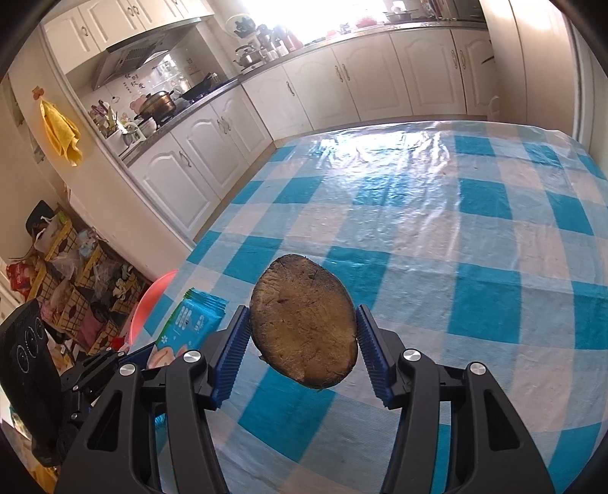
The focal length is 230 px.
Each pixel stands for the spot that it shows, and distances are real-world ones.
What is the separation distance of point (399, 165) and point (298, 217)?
14.0cm

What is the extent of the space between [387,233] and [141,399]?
20.6cm

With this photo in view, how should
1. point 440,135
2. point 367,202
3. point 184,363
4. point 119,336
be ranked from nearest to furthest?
point 184,363 < point 367,202 < point 440,135 < point 119,336

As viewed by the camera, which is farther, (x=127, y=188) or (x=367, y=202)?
(x=127, y=188)

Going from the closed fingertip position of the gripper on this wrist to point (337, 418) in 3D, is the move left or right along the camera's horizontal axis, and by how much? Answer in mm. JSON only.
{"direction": "right", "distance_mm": 18}

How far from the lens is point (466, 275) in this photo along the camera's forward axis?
0.469 feet

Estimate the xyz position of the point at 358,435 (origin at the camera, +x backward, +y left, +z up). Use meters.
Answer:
(-0.106, -0.032, -0.110)

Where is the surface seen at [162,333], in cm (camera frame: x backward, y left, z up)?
(-17.0, 12.7, -7.2)

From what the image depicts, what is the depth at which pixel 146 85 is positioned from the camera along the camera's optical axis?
1263 millimetres

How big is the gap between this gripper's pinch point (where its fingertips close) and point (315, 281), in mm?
21

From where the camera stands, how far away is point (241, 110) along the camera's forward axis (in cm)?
159.8

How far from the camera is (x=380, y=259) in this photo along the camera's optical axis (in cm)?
18.4

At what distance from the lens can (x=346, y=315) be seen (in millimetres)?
116

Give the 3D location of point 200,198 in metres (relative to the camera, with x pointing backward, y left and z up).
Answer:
(-1.418, 0.696, 0.353)

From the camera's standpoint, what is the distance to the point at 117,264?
1091 mm

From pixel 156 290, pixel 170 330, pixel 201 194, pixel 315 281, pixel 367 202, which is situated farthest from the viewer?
pixel 201 194

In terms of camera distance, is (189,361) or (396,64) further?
(396,64)

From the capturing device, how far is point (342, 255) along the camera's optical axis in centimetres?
20.2

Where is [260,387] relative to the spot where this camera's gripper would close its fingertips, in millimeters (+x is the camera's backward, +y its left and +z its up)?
(-21, 34, -64)

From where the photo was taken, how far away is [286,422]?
0.414 feet

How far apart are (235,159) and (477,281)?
1.793 m

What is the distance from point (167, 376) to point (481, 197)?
0.265 m

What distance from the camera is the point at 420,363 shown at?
0.231 ft

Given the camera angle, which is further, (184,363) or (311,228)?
(311,228)

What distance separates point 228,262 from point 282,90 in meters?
1.791

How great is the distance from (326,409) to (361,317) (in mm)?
70

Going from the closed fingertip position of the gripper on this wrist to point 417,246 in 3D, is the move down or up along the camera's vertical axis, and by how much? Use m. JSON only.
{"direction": "up", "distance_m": 0.041}
